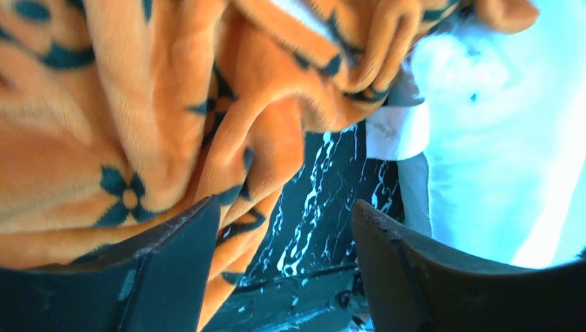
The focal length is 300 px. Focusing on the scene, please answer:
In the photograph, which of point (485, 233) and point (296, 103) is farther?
point (485, 233)

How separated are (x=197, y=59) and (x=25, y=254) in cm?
13.3

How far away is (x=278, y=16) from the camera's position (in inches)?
7.15

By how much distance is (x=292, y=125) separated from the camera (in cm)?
19.8

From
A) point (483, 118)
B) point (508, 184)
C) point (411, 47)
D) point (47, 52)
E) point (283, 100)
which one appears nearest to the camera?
point (47, 52)

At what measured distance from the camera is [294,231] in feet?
1.099

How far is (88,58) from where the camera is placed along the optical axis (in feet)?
0.473

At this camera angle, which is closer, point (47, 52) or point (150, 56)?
point (47, 52)

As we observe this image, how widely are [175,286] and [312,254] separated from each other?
29.5 cm

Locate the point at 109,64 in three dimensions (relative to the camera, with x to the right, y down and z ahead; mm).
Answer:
(-86, -50, 142)

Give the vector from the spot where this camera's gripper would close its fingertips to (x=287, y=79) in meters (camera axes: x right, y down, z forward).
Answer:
(0.002, -0.071, 0.030)

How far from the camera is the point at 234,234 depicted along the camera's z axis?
214 mm

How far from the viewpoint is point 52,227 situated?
14.9 centimetres

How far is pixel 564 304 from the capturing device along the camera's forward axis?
1.60 inches

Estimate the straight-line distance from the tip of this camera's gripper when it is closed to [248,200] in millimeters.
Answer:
52

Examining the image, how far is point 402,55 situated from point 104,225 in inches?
8.92

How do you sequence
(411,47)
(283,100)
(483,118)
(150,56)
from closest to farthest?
(150,56) < (283,100) < (411,47) < (483,118)

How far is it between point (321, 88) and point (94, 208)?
15.8 cm

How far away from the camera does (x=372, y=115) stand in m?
0.270

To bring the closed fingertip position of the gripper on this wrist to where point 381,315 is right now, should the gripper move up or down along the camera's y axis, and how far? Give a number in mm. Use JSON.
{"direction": "down", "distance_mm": 34}

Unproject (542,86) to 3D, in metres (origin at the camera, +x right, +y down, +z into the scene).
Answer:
(0.211, -0.069, 0.244)

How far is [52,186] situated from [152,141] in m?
0.051

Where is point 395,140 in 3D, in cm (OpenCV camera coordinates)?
(9.4, -2.5, 26.0)

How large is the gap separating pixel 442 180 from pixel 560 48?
14.1cm

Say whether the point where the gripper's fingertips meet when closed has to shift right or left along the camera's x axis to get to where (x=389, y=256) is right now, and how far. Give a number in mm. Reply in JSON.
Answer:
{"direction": "right", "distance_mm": 36}

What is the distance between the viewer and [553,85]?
0.248 meters

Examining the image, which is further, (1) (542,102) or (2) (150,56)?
(1) (542,102)
